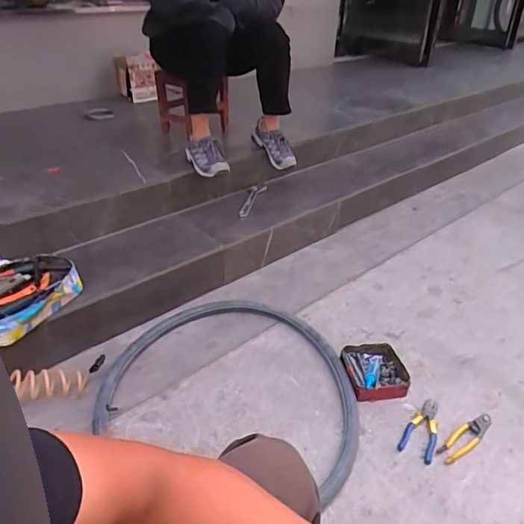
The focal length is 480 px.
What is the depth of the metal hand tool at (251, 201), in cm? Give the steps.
Opposite edges: (265, 185), (240, 218)
Physical size across the view ≈ 16.8 cm
Apparent size = sqrt((265 - 240)^2 + (218 - 185)^2) = 41 px
Depth = focal length * physical size / apparent size = 480 * 16.8 / 41 = 196.7 cm
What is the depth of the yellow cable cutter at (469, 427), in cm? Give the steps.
Opposite edges: (444, 459), (491, 418)
Physical size across the view ≈ 15.3 cm
Apparent size = sqrt((491 - 444)^2 + (459 - 418)^2) = 62 px
Depth = focal length * physical size / apparent size = 480 * 15.3 / 62 = 118.5 cm
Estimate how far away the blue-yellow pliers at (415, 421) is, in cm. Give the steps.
Opposite edges: (431, 399), (426, 465)
Physical size across the view ≈ 16.3 cm
Apparent size = sqrt((431 - 426)^2 + (465 - 399)^2) = 66 px
Depth = focal length * physical size / apparent size = 480 * 16.3 / 66 = 118.5 cm
